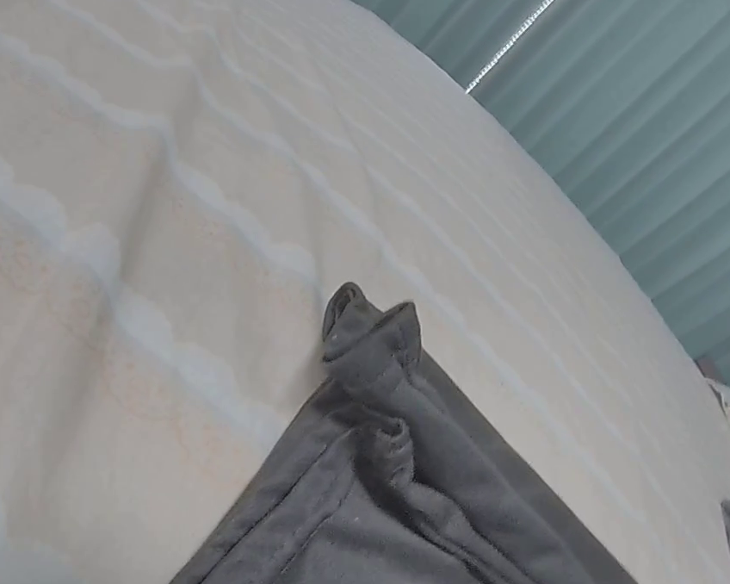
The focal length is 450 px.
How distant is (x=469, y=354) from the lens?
25.5cm

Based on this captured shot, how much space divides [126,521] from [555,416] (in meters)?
0.27

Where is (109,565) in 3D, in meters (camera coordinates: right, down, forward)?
(-0.058, 0.061, 0.078)

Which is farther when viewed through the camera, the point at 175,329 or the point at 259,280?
the point at 259,280

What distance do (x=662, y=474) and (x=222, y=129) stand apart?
0.49m

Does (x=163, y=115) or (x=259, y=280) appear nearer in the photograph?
(x=259, y=280)

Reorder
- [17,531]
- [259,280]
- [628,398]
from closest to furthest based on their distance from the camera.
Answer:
[17,531], [259,280], [628,398]

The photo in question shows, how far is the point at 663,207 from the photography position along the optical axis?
56.53 inches

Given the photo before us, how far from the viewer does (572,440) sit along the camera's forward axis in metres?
0.28

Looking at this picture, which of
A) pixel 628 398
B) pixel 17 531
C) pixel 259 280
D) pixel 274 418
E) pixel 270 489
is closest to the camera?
pixel 17 531

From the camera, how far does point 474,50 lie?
1470 mm

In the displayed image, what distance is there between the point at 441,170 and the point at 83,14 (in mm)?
330

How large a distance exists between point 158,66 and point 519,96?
148.4 centimetres

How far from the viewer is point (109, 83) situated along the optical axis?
20.5cm

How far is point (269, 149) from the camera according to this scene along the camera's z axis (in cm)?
25.1

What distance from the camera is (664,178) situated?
1.40 meters

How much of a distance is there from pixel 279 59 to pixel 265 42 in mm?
36

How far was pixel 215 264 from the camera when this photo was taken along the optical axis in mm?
166

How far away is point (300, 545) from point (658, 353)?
0.84 meters

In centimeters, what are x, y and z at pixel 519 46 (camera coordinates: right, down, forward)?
(51.5, -81.0, 141.7)

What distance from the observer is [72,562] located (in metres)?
0.07

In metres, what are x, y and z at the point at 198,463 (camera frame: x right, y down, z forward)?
(-0.046, 0.047, 0.112)

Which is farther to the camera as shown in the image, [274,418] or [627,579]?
[627,579]
